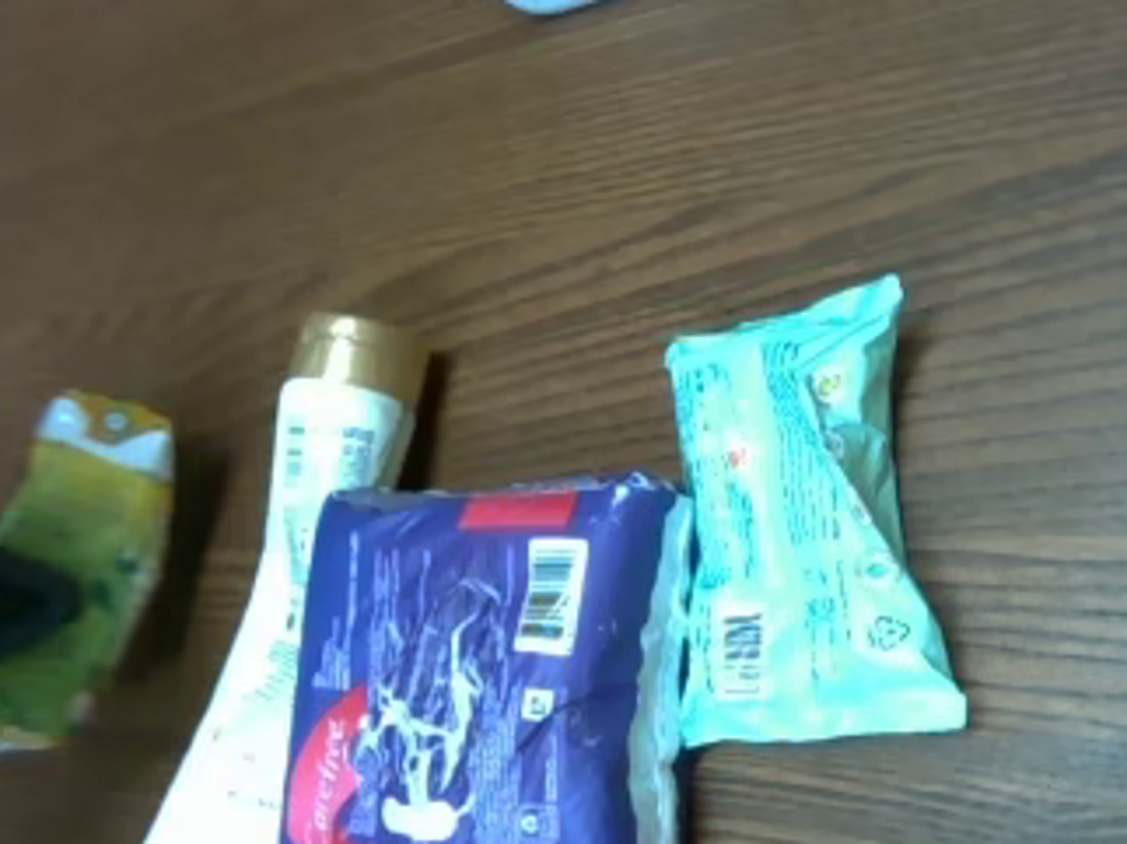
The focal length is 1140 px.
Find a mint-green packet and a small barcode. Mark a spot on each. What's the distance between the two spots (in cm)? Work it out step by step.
Mint-green packet: at (820, 660), depth ≈ 31.9 cm
Small barcode: at (558, 555), depth ≈ 32.2 cm
Gap across the image ≈ 8.0 cm
Depth gap = 32.2 − 31.9 = 0.3 cm
Straight-line distance = √(gap across the image² + depth gap²) = √(8.0² + 0.3²) = 8.0 cm
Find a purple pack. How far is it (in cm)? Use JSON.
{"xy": [477, 810], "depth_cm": 31.5}
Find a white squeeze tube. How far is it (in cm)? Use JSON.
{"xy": [362, 365], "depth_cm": 39.9}
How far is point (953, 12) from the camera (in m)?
0.366
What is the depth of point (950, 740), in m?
0.321
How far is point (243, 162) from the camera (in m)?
0.514
